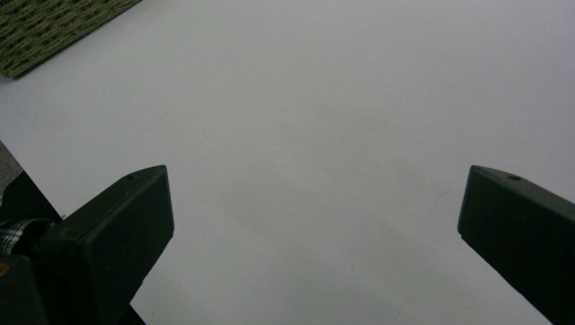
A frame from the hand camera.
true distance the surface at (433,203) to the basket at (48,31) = 42 cm
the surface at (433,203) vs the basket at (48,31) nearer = the surface at (433,203)
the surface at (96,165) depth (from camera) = 25 cm
